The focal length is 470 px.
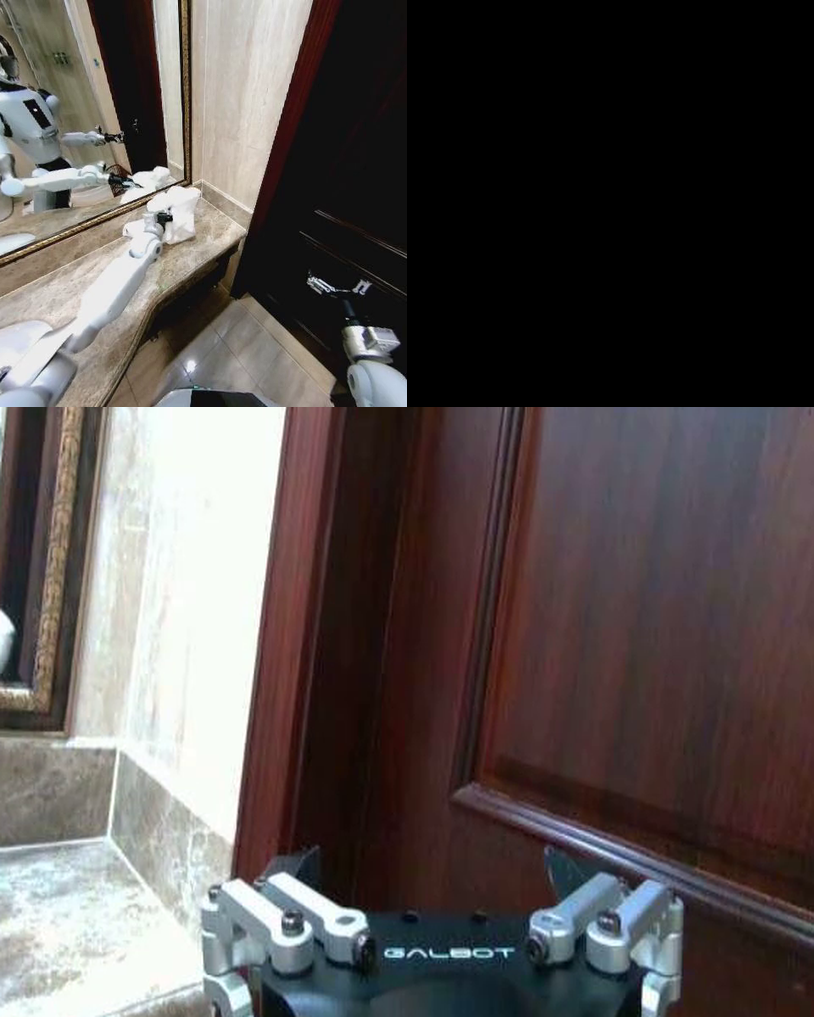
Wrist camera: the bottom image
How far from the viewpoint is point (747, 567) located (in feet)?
1.065

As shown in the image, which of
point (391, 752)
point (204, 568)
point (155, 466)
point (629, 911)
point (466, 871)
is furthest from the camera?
point (155, 466)

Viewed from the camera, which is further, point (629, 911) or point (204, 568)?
point (204, 568)

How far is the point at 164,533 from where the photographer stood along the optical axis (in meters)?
0.711

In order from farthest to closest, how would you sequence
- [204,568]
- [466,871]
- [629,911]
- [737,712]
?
[204,568]
[466,871]
[737,712]
[629,911]

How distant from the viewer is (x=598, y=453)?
39.7 centimetres

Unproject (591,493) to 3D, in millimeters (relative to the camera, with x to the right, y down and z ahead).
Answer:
(157, -140, 398)

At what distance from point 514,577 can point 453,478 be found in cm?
11.4

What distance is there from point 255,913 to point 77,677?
29.14 inches

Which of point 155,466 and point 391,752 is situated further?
point 155,466

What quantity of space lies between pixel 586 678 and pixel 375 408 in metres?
0.305

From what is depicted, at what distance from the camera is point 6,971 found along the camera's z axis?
47.4cm

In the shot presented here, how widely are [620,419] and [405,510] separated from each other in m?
0.229

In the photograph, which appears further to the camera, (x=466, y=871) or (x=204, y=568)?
(x=204, y=568)

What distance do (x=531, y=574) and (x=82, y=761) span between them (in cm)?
68.8

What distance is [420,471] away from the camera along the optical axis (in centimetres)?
52.1

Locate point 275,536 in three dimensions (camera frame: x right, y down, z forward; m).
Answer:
(-0.138, -0.139, 0.498)

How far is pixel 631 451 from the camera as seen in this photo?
0.380 metres

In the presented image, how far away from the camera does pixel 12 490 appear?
1.293 m

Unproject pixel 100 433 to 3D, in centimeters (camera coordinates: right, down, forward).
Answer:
(-44.9, -30.7, 69.2)

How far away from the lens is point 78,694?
722 mm

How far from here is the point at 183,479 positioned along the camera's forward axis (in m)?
0.687

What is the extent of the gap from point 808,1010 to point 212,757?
22.03 inches
